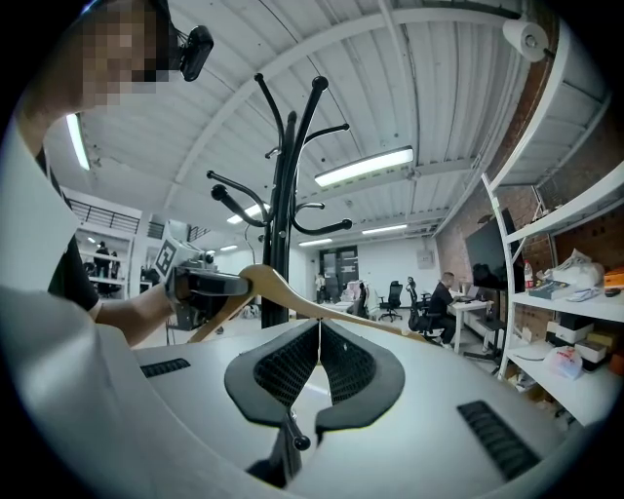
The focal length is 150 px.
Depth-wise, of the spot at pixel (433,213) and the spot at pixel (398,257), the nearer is the spot at pixel (433,213).
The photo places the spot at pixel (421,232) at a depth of 14ft.
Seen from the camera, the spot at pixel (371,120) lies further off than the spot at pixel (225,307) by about 4ft.
